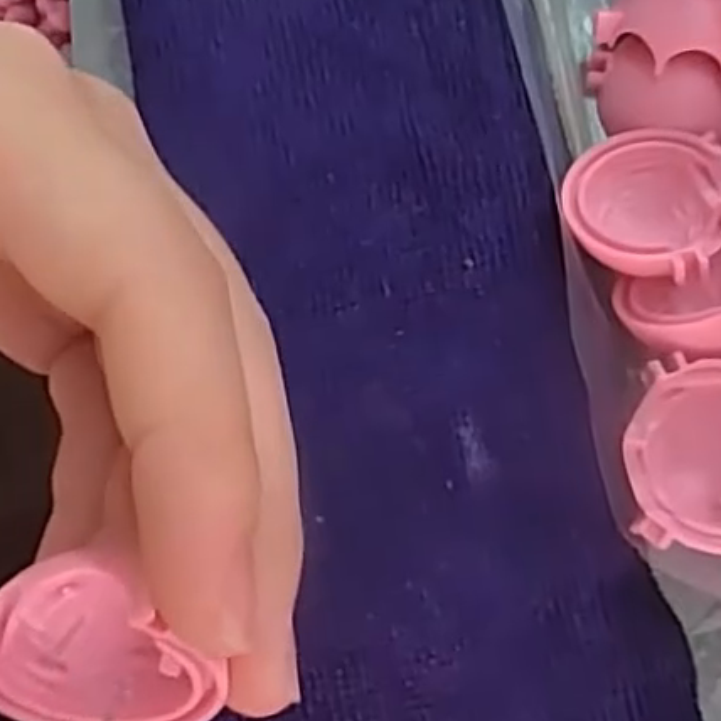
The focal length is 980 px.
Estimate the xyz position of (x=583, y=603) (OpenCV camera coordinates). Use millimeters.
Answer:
(37, 40, 166)

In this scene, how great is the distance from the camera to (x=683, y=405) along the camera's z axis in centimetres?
16.0

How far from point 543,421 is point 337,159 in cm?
6.1

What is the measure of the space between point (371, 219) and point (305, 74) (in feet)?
0.102

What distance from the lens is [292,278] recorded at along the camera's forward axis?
0.586ft

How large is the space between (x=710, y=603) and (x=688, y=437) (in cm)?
3.3

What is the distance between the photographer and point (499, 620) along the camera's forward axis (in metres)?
0.167

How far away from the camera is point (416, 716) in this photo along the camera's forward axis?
0.167m

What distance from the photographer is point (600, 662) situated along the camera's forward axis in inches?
6.49

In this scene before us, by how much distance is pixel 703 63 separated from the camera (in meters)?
0.164

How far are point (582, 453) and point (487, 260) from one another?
0.038 metres

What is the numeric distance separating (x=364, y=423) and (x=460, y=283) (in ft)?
0.099

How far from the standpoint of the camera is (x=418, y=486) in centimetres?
17.2

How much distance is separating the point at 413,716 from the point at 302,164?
0.097m

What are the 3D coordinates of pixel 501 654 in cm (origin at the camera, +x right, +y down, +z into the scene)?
(2.4, 4.8, 16.6)

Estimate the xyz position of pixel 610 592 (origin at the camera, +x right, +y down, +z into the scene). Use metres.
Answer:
(0.042, 0.038, 0.166)

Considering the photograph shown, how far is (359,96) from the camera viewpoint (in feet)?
0.598

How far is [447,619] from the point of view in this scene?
16.8cm
